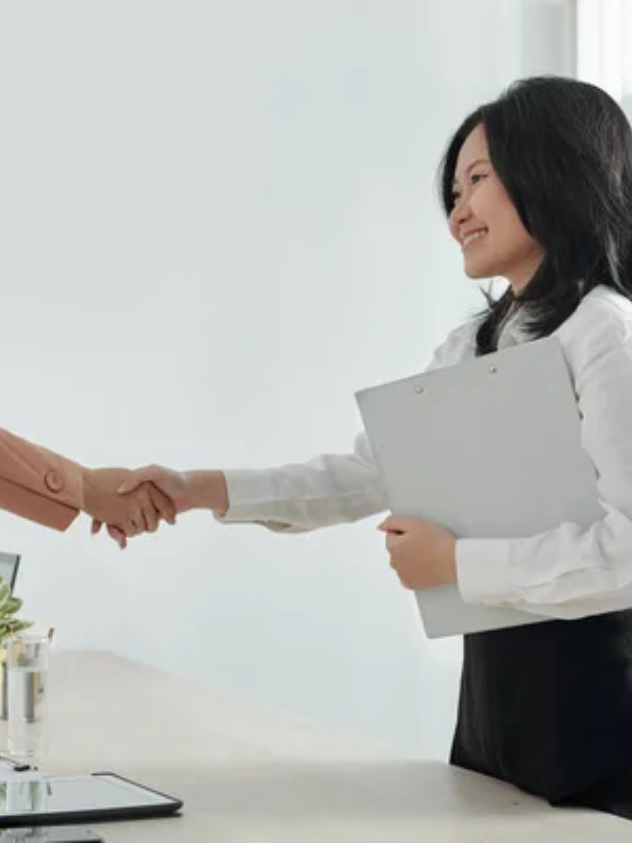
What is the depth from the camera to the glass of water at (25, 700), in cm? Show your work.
Opposite edges: (29, 633), (20, 761)
Physical size parallel to the image plane ≈ 17.1 cm
Apparent size = √((29 - 20)² + (761 - 633)²) = 128 px
Focal length ≈ 1520 px
Distance from the camera = focal length × physical size / apparent size = 1520 × 17.1 / 128 = 203.1 cm
